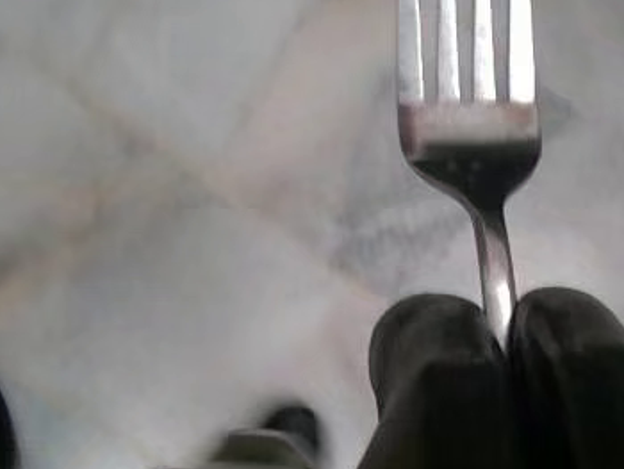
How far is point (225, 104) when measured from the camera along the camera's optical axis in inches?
26.76

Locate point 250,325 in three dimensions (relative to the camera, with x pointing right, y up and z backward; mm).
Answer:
(-54, -83, -655)

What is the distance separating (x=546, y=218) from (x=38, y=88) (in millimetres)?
476

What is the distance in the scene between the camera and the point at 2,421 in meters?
0.653

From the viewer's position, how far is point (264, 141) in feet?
2.209

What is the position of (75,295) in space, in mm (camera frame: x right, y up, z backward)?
(-208, -56, -669)

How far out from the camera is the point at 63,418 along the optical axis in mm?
657

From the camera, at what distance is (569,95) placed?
654 mm

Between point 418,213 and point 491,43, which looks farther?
point 418,213

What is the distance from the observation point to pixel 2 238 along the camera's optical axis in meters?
0.679

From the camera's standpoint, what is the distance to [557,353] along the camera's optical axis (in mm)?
71

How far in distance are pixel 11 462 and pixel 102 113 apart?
318 mm

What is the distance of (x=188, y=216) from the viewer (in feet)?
2.200

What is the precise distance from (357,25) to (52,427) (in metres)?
0.454

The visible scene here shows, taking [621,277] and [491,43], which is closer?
[491,43]

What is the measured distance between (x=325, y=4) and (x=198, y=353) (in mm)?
340

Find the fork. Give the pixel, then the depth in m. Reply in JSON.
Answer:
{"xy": [471, 127], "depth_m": 0.111}
